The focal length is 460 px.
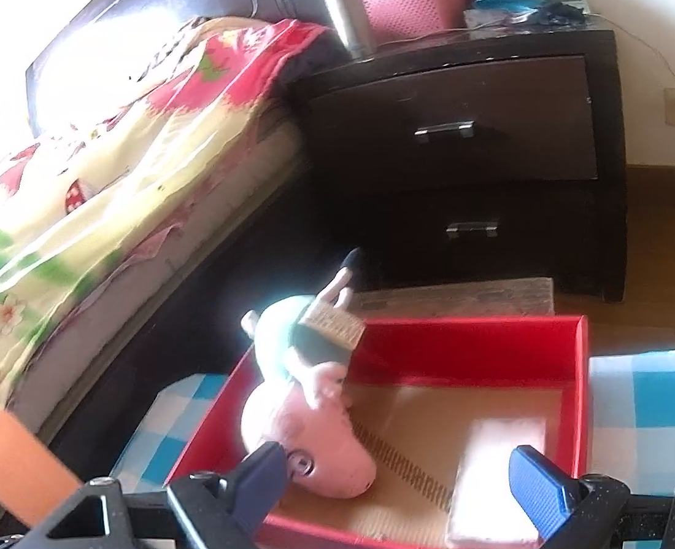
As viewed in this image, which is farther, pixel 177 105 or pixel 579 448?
pixel 177 105

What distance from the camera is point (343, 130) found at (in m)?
0.775

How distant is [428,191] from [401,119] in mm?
139

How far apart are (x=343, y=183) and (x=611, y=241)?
0.486m

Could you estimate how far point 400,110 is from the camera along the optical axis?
0.706 meters

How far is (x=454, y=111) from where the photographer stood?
662mm

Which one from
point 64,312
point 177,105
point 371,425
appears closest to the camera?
point 371,425

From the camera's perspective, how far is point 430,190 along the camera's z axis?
77.6 centimetres

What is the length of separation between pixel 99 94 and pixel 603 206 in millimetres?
1402

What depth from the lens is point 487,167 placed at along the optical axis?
69.5cm

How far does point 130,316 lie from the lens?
0.539 meters

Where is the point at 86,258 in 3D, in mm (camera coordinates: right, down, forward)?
(-302, -30, 493)

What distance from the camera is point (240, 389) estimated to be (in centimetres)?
38.6

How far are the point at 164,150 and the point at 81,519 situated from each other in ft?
2.267

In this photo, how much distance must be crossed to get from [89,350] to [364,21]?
2.253 ft

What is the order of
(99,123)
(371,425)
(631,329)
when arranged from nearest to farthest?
(371,425) → (631,329) → (99,123)

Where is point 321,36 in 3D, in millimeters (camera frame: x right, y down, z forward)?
(-43, -462, 802)

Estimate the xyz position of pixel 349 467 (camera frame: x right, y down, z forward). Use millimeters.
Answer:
(6, 134, 301)

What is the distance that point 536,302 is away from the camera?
1.486 feet

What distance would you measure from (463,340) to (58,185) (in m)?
0.704

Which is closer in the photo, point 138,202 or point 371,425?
point 371,425

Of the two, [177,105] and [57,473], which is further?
[177,105]

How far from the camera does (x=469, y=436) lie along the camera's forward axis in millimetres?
306
